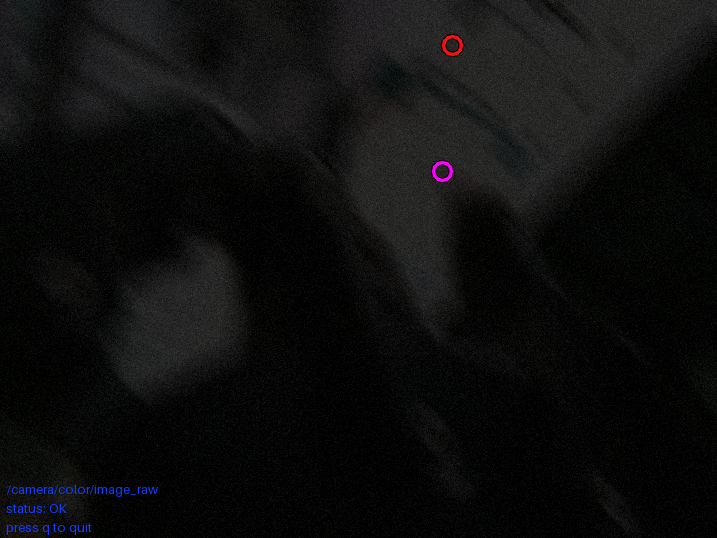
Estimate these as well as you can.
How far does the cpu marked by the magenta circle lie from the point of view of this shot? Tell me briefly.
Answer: The cpu marked by the magenta circle sits about 14.5 centimeters away.
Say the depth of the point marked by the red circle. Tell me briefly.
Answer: The camera is 32.9 centimeters from the point marked by the red circle.
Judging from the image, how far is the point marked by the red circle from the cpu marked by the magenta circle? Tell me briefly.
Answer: roughly 21.8 centimeters
